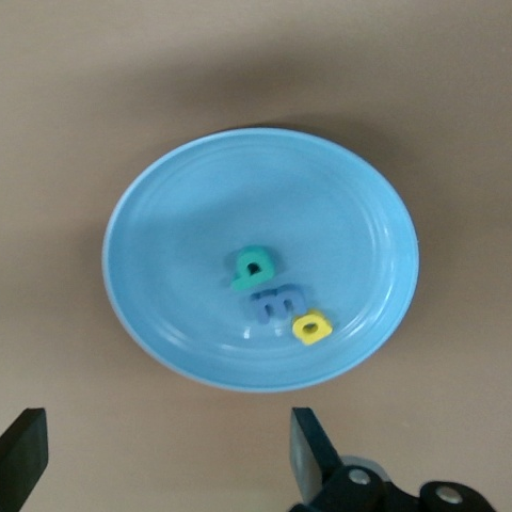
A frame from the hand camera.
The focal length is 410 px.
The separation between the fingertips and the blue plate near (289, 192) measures 150mm.
